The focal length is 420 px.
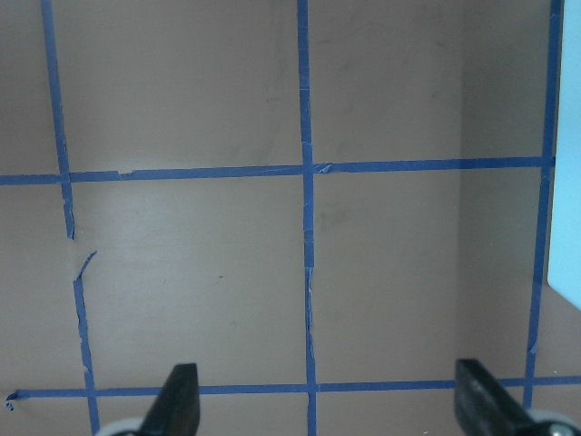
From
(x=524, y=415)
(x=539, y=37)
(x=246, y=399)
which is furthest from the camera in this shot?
(x=246, y=399)

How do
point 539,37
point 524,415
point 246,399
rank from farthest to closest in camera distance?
point 246,399 > point 539,37 > point 524,415

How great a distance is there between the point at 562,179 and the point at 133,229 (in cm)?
43.1

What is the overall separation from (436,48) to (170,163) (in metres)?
0.28

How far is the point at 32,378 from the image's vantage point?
1.533 feet

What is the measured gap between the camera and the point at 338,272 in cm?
44.1

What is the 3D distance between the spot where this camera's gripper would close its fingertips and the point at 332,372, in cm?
32.4

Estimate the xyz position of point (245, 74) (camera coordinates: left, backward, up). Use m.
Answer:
(0.049, -0.405, 0.135)

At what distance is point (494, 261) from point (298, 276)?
20.5 cm

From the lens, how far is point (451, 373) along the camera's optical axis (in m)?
0.46

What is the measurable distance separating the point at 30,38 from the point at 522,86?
477 millimetres

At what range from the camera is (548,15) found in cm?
39.3

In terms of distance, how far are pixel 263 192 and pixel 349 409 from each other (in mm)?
261

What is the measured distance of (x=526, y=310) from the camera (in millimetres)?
446

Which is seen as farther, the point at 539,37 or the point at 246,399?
the point at 246,399

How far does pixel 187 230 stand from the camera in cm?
43.4

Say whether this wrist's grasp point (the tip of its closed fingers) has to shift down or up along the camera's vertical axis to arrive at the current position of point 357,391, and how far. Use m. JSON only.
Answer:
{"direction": "down", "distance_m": 0.135}

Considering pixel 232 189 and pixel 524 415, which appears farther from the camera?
pixel 232 189

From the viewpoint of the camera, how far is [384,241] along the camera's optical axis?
1.425 ft

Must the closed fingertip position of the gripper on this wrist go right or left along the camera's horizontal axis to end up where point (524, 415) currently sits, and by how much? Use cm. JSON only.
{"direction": "right", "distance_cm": 5.0}

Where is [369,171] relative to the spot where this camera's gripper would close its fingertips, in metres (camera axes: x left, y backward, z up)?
(-0.062, -0.262, 0.104)

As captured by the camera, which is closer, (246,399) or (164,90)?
(164,90)

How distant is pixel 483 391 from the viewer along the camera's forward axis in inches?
4.84

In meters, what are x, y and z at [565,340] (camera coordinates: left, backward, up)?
(-0.291, -0.452, -0.135)

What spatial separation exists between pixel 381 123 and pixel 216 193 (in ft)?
0.59

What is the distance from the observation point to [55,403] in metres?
0.47

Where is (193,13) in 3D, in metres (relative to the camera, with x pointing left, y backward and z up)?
(0.096, -0.395, 0.191)
